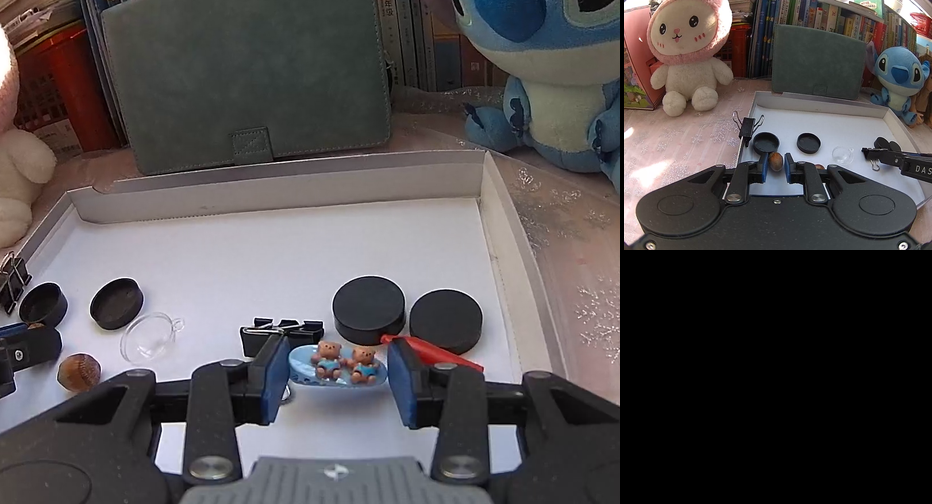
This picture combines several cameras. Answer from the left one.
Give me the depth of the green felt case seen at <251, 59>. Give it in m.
0.281 m
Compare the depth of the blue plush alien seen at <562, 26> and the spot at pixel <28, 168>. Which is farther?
The spot at pixel <28, 168>
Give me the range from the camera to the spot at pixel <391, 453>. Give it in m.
0.149 m
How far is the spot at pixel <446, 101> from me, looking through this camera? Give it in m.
0.319 m
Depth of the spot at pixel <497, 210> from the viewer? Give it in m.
0.207 m
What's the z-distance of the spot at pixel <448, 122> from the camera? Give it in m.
0.309 m
